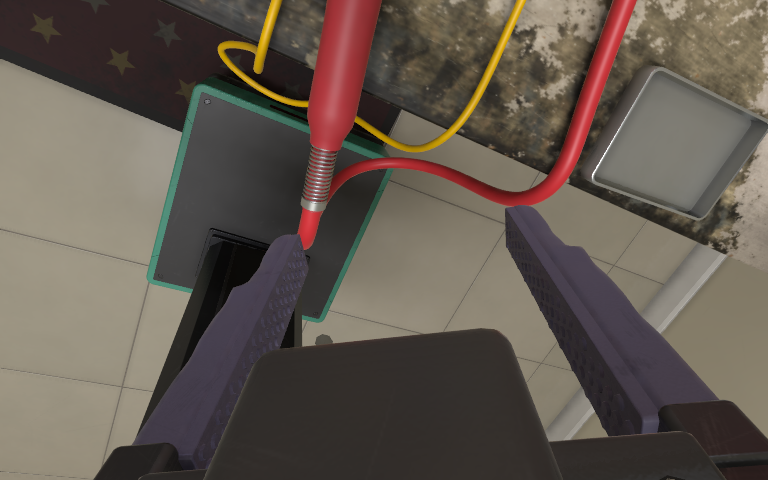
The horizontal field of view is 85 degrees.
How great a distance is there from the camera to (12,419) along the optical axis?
1.268 meters

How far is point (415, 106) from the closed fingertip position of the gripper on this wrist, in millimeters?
155

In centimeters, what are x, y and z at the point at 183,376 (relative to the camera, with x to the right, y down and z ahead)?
(-4.7, 3.2, 9.8)

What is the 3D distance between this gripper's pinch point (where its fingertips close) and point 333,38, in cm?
13.8

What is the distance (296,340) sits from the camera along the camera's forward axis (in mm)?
683

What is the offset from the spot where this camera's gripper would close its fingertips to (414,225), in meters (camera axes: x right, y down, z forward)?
(0.081, -0.042, 1.038)

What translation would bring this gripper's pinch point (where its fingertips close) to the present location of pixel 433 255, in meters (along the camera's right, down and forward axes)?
(0.143, 0.047, 1.098)

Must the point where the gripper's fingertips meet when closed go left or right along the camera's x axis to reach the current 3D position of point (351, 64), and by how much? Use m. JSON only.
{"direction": "left", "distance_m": 0.027}

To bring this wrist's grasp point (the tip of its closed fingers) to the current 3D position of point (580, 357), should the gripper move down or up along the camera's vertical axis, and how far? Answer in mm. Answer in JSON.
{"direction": "down", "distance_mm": 27}

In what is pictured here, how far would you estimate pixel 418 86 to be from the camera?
0.937 feet

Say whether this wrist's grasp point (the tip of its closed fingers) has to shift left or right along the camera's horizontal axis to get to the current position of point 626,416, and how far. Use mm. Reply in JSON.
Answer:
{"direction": "right", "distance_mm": 38}

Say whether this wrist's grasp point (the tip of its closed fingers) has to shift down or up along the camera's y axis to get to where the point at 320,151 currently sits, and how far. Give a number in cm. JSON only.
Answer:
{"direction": "up", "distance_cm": 5.8}

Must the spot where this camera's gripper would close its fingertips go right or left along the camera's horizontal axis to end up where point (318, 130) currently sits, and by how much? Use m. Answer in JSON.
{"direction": "left", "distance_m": 0.049}

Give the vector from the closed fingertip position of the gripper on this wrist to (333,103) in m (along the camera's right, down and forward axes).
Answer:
(-0.038, -0.082, 0.084)

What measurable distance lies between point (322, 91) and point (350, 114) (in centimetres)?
2.2

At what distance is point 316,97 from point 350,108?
21mm

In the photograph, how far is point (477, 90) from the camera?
28.8 cm

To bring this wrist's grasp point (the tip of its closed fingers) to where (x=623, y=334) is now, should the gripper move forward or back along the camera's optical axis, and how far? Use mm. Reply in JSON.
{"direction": "back", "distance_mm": 80}

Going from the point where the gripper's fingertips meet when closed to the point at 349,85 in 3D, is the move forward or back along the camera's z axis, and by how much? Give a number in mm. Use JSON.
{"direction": "forward", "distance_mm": 81}

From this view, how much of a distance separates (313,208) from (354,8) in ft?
0.417
